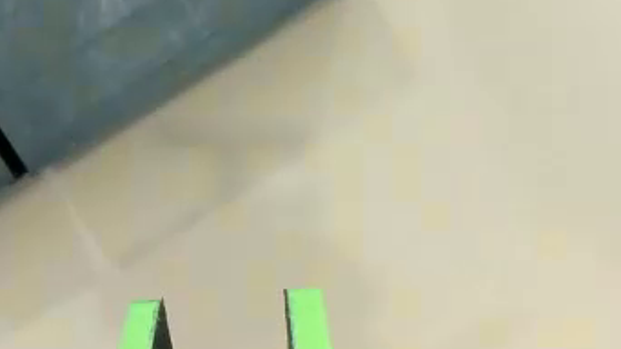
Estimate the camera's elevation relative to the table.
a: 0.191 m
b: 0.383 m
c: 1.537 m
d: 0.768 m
b
